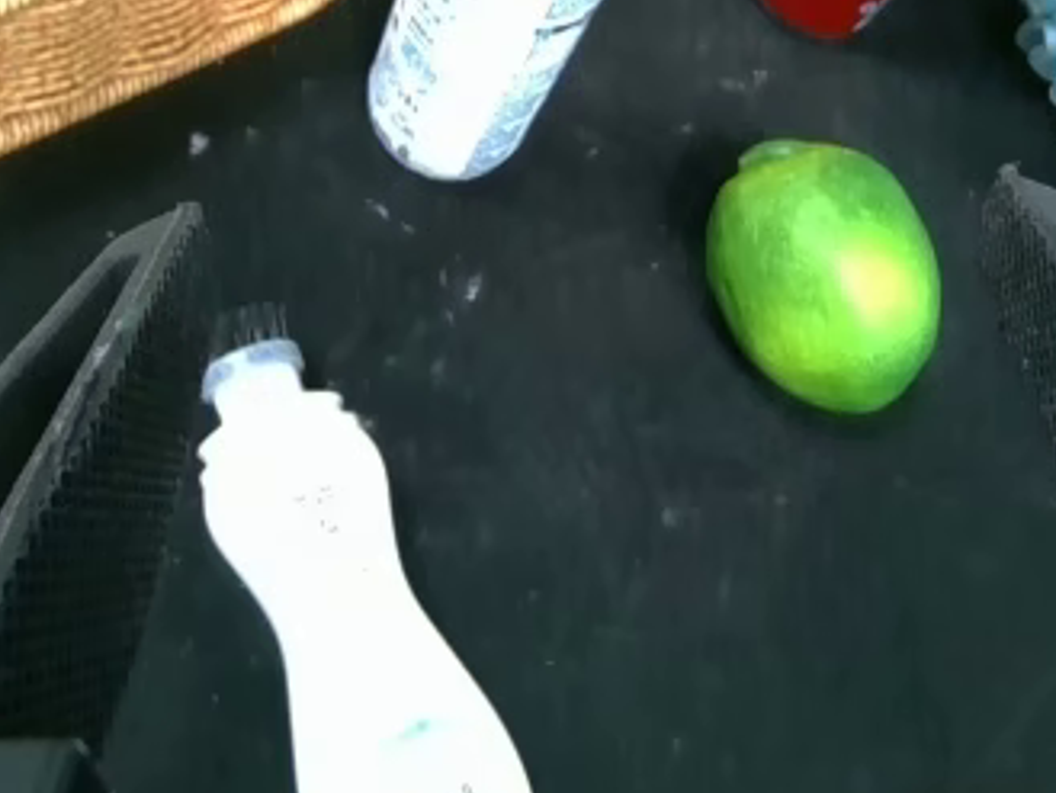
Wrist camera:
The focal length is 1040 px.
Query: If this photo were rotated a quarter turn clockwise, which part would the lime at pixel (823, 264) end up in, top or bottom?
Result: bottom
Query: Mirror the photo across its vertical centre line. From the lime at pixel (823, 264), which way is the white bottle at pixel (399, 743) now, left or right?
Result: right
